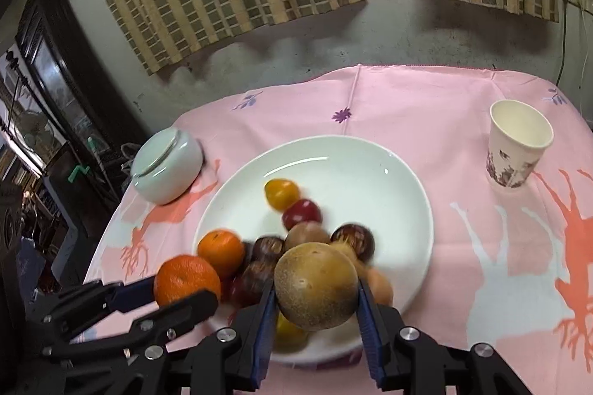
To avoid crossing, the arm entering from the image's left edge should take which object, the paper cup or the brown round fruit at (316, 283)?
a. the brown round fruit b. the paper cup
a
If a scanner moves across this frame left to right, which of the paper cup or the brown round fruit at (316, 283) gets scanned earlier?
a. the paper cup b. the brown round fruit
b
